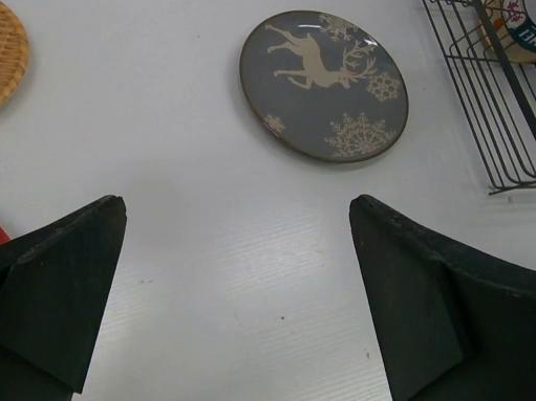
the rack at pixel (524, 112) L/R of the fingertips: right
the rack distance along gripper axis: 22.3 cm
fingertips to the plate at pixel (321, 84): 37.0 cm
